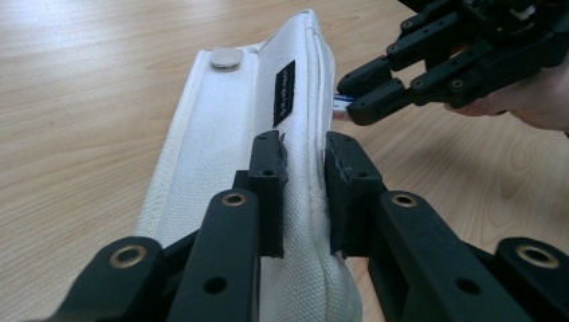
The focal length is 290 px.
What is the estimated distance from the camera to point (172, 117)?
0.726 feet

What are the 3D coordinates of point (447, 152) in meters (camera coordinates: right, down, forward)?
(0.163, -0.009, 0.289)

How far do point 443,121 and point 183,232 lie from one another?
0.295 metres

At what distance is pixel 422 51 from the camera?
8.17 inches

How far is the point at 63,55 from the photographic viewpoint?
229 mm

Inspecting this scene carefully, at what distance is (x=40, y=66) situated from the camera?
0.217m

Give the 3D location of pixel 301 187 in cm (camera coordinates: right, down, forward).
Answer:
(0.6, 0.9, 10.4)

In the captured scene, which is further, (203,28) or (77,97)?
(203,28)

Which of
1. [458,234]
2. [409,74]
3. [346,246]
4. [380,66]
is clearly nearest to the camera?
[346,246]

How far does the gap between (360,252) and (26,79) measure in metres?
0.253

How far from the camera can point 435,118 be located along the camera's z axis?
0.320m

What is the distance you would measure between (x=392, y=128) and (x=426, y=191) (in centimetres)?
7.3

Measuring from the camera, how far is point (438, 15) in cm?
20.6

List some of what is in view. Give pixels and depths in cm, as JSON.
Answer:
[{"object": "case", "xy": [228, 154], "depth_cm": 19.5}]

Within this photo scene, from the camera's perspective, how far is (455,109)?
0.207 metres

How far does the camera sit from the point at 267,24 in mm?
344

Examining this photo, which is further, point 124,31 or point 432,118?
point 432,118
